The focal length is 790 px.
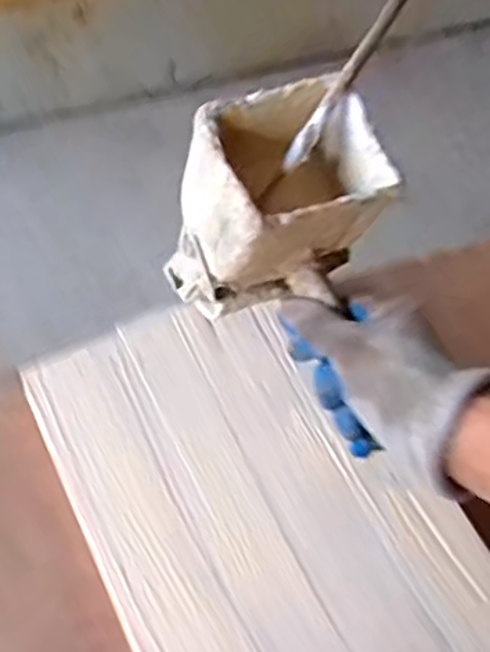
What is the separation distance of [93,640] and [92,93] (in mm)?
1506

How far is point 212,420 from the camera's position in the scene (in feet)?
2.188

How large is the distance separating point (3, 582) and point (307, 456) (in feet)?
0.901

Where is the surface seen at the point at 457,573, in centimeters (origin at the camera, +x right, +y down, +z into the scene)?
(16.4, 19.6, 62.1)

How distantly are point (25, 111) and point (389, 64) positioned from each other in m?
0.855

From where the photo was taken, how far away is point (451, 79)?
2031 millimetres

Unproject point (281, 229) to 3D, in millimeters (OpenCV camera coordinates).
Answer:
(20, -55, 492)

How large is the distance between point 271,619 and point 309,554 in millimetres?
61

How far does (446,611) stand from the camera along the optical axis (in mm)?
602

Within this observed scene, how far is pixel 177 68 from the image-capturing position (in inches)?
76.28

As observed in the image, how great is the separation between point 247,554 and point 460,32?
171.1 cm

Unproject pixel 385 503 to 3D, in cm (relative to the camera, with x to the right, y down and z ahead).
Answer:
(11.2, 14.7, 64.5)

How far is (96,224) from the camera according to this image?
5.812ft

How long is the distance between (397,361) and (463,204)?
1.697m

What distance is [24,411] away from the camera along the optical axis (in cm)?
68.2

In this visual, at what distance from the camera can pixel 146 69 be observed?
1.890 m

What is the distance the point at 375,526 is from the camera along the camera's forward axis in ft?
2.077

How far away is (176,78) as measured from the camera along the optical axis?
1949mm
